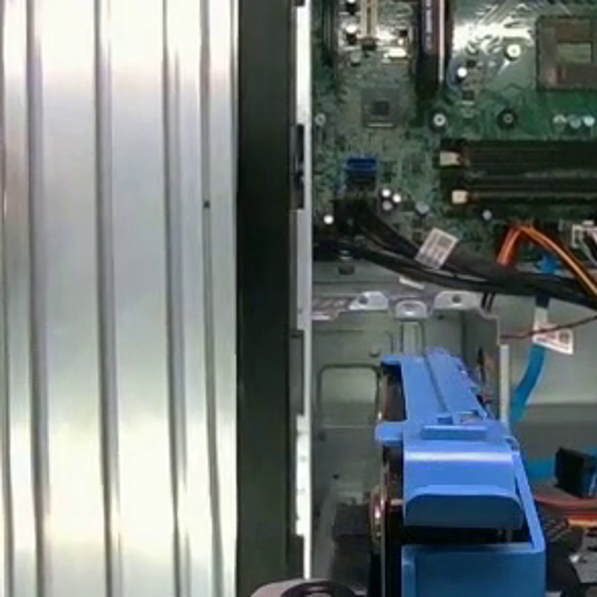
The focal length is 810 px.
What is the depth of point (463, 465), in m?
0.13
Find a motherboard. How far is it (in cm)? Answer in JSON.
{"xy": [530, 39], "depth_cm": 45.6}
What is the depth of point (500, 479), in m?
0.12
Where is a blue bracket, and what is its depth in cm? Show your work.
Pixel: (471, 591)
Edges: (408, 539), (538, 526)
Apparent size = √((538 − 408)² + (539 − 526)²) = 131 px
Physical size ≈ 2.0 cm
Distance from the camera = focal length × physical size / apparent size = 810 × 2.0 / 131 = 12.4 cm
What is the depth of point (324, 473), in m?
0.46
